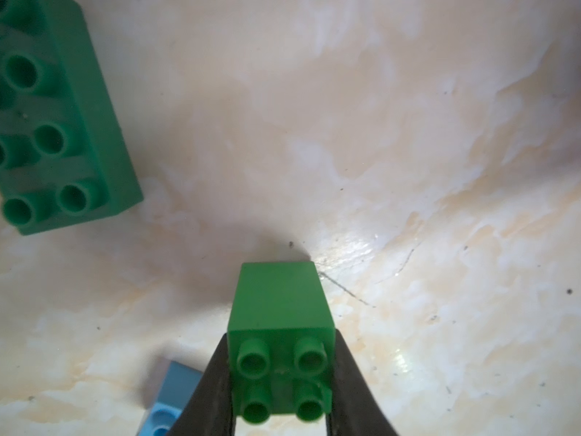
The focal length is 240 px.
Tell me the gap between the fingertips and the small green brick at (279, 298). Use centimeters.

The gap is 3 centimeters.

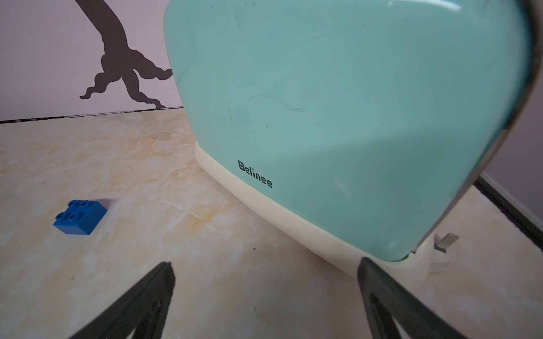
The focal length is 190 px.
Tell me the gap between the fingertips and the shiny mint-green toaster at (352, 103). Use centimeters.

The gap is 9 centimeters.

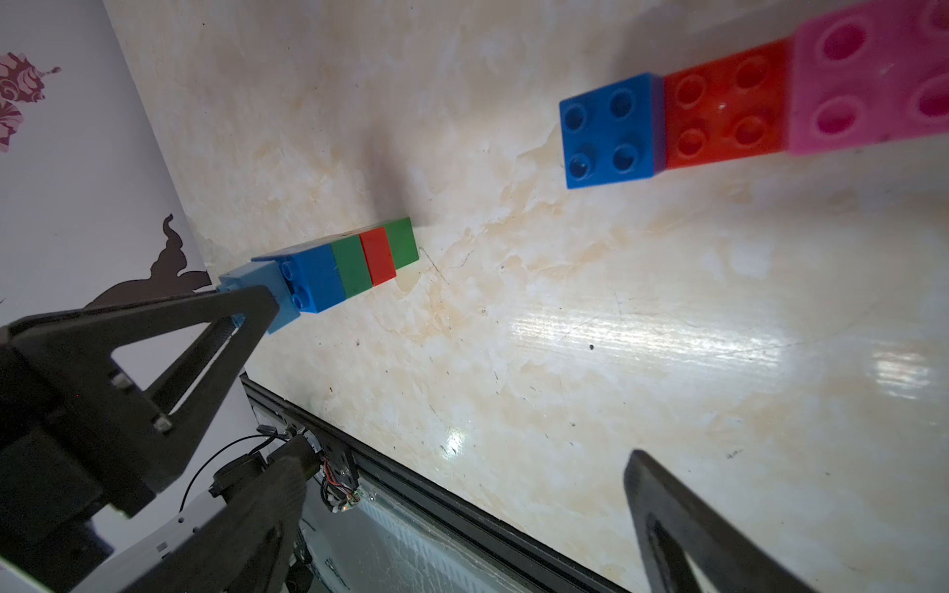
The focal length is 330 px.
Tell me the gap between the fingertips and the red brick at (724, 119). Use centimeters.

The gap is 14 centimeters.

